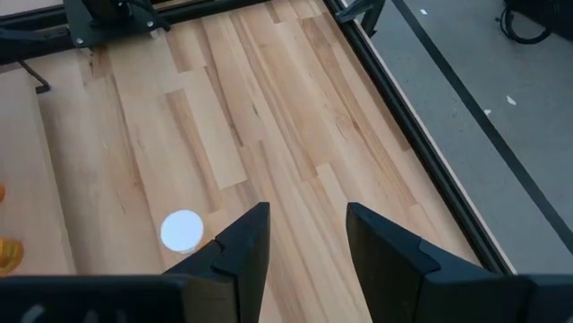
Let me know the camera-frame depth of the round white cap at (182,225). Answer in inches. 12.2 in
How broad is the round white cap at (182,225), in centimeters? 4.3 cm
